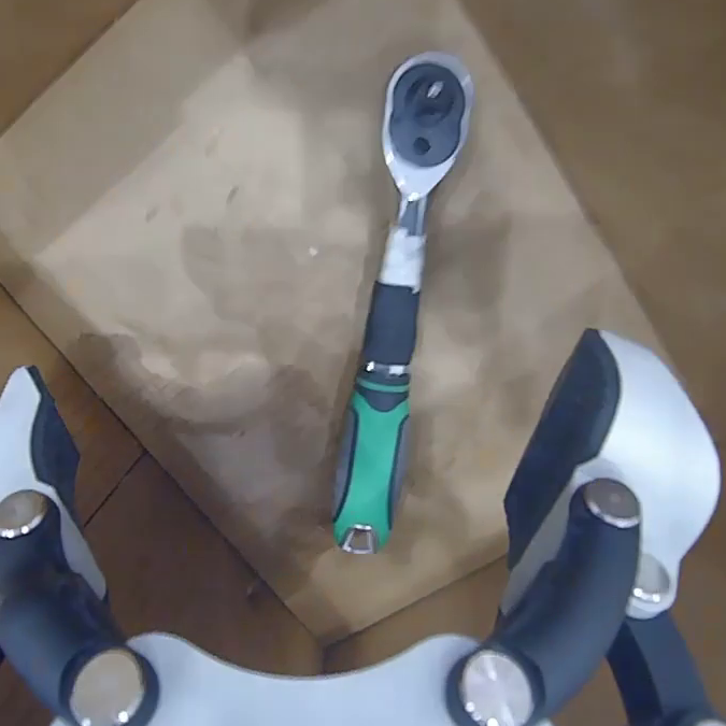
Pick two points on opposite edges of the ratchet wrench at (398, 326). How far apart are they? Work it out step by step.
Real size ~ 19.9 cm
Edges: (369, 554), (435, 53)
Size in the image = sqrt((435 - 369)**2 + (554 - 53)**2) = 505 px
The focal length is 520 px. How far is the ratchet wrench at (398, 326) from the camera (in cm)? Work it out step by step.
Distance from the camera = focal length * real size / size in the image = 520 * 19.9 / 505 = 20.5 cm
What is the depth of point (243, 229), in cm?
21.4
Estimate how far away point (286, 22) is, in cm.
18.8
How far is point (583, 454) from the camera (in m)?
0.087
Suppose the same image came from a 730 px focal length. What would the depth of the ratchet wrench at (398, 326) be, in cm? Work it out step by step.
Distance from the camera = focal length * real size / size in the image = 730 * 19.9 / 505 = 28.8 cm
